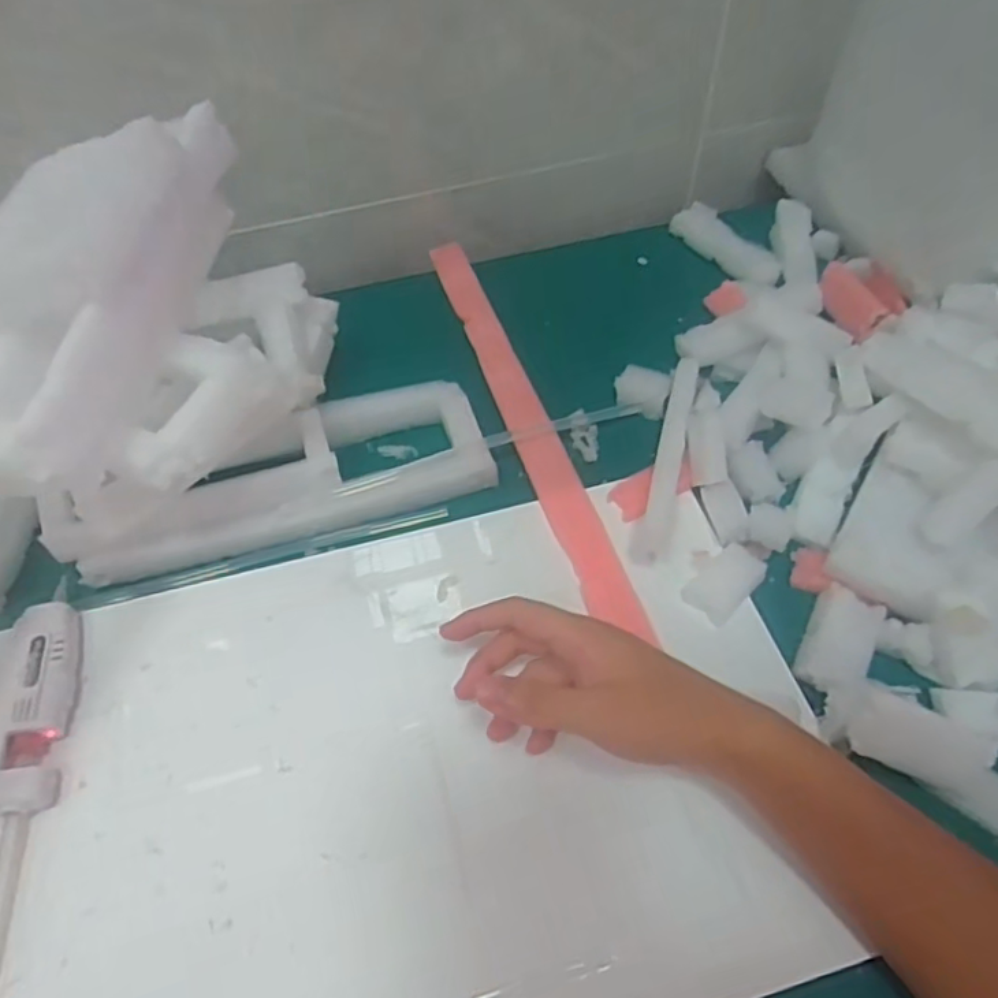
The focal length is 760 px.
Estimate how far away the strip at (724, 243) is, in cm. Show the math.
Edge pixels: (679, 211), (775, 283)
Physical span ~ 10.6 cm
Span in the image = sqrt((775 - 679)**2 + (283 - 211)**2) = 120 px
Distance = focal length * physical span / span in the image = 760 * 10.6 / 120 = 67.1 cm
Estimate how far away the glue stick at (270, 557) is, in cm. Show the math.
Edge pixels: (98, 599), (448, 513)
Physical span ~ 24.3 cm
Span in the image = sqrt((448 - 98)**2 + (599 - 513)**2) = 360 px
Distance = focal length * physical span / span in the image = 760 * 24.3 / 360 = 51.3 cm
